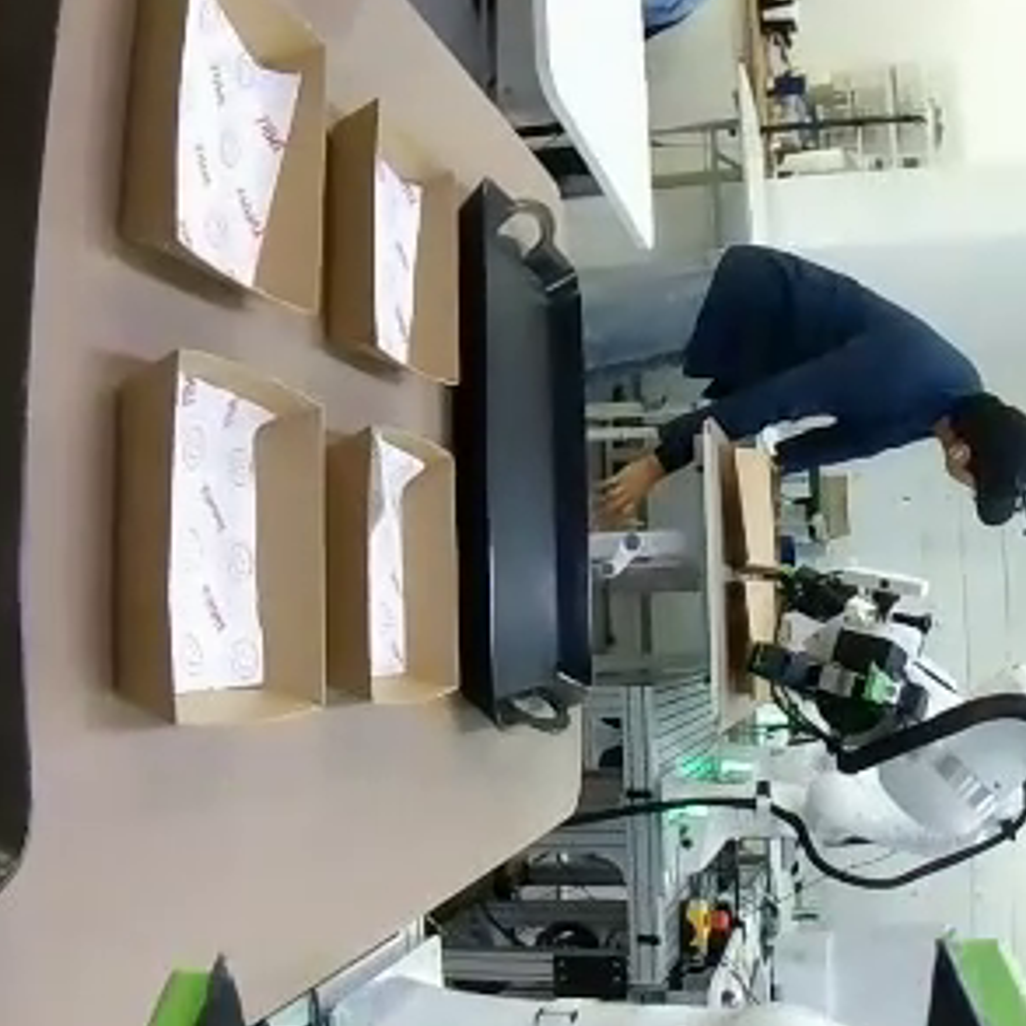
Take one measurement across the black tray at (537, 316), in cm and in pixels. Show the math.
Actual span ~ 41.2 cm
Edge pixels: (513, 200), (526, 722)
Span in the image = sqrt((526 - 513)**2 + (722 - 200)**2) = 522 px
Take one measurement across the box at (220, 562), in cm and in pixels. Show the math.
Actual span ~ 15.7 cm
Edge pixels: (220, 358), (220, 723)
Span in the image = 723 - 358 = 365 px
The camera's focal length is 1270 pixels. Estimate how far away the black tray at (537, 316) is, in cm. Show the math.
Distance = focal length * actual span / span in the image = 1270 * 41.2 / 522 = 100.2 cm
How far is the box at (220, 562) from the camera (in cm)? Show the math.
Distance = focal length * actual span / span in the image = 1270 * 15.7 / 365 = 54.6 cm
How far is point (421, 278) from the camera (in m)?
0.804
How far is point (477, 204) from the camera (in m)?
0.885
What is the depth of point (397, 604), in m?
0.753
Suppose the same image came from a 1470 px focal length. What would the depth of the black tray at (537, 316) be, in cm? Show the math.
Distance = focal length * actual span / span in the image = 1470 * 41.2 / 522 = 116.0 cm
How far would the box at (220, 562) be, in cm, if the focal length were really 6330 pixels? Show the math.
Distance = focal length * actual span / span in the image = 6330 * 15.7 / 365 = 272.3 cm
